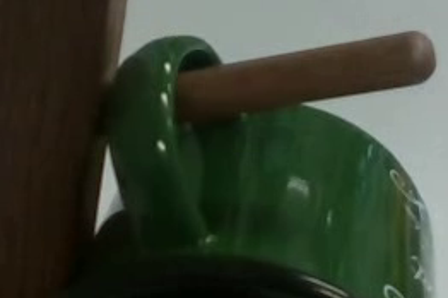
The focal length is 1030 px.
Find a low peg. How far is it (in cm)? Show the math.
Location: (300, 76)
Opposite edges: (176, 100), (435, 54)
Apparent span = √((435 - 176)² + (100 - 54)²) = 263 px
Actual span ≈ 4.8 cm
Distance = focal length · actual span / apparent span = 1030 · 4.8 / 263 = 18.8 cm
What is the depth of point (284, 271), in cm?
18.4
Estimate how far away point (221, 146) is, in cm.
20.6
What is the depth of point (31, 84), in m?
0.18
